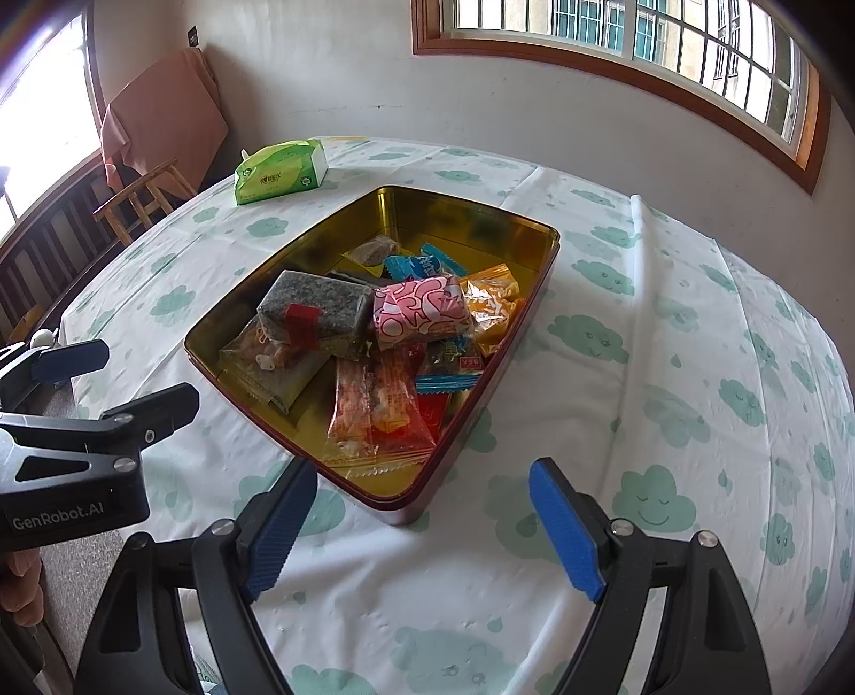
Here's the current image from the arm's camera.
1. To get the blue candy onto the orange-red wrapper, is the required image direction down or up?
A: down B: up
A
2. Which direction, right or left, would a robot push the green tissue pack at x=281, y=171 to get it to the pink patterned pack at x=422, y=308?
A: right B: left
A
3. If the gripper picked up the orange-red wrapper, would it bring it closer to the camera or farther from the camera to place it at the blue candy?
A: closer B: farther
B
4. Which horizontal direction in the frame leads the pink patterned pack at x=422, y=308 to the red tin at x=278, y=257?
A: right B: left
B
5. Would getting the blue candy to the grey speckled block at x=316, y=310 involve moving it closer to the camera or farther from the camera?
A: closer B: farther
A
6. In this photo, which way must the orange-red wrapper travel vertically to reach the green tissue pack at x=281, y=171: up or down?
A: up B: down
A
